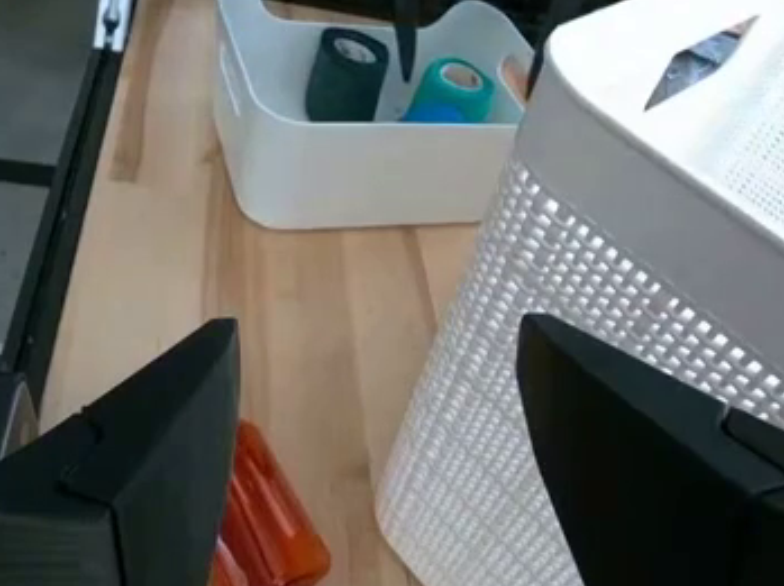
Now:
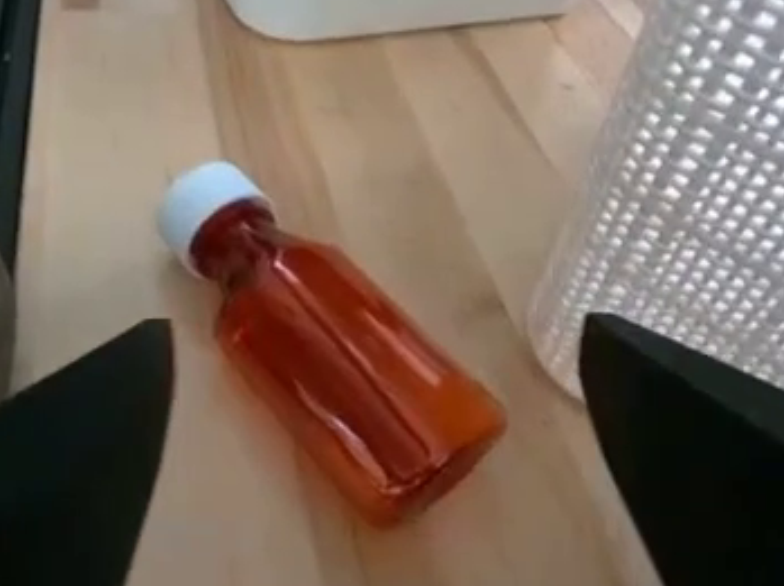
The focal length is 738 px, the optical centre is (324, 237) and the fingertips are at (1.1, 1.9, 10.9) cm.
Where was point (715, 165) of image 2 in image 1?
[472, 404]
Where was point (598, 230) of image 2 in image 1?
[413, 428]
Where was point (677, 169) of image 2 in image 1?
[451, 404]
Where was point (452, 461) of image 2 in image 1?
out of view
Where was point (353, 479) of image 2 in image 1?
out of view
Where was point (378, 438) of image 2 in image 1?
[244, 560]
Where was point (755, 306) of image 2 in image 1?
[495, 500]
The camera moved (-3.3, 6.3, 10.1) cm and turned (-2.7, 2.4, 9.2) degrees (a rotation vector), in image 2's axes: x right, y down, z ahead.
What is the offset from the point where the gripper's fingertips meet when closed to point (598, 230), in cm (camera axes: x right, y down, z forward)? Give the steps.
In image 1: (413, 428)
Lens distortion: small
Corrected for the turn = (413, 428) rotated by (2.7, -2.4, -9.2) degrees = (407, 377)
Disparity in x = 407 - 598 = -191 px
Pixels from centre = 407 - 324 = 83 px
Depth = (focal length * move right - pixels from centre * move ahead) / disparity = (738 * (-3.3) - 83 * 10.1) / (-191) = (-2435.4 - 838.3) / (-191) = -3273.7 / (-191) = 17.1 cm
Right of the camera = (x - centre x) * depth / focal length = (598 - 324) * 17.1 / 738 = 6.3 cm
Down from the camera = (y - centre y) * depth / focal length = (230 - 237) * 17.1 / 738 = -0.2 cm
Offset = (right, down, depth) - fingertips = (6.3, -0.2, 17.1) - (1.1, 1.9, 10.9) = (5.2, -2.1, 6.2) cm
Between the fingers? no
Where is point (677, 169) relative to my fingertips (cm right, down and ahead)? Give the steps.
In image 1: (451, 404)
Lens distortion: small
Corrected for the turn = (451, 404) rotated by (2.7, -2.4, -9.2) degrees = (440, 347)
Disparity in x = 440 - 677 = -237 px
Pixels from centre = 440 - 324 = 116 px
Depth = (focal length * move right - pixels from centre * move ahead) / disparity = (738 * (-3.3) - 116 * 10.1) / (-237) = (-2435.4 - 1171.6) / (-237) = -3607 / (-237) = 15.2 cm
Right of the camera = (x - centre x) * depth / focal length = (677 - 324) * 15.2 / 738 = 7.3 cm
Down from the camera = (y - centre y) * depth / focal length = (169 - 237) * 15.2 / 738 = -1.4 cm
Offset = (right, down, depth) - fingertips = (7.3, -1.4, 15.2) - (1.1, 1.9, 10.9) = (6.2, -3.3, 4.3) cm
Between the fingers? no
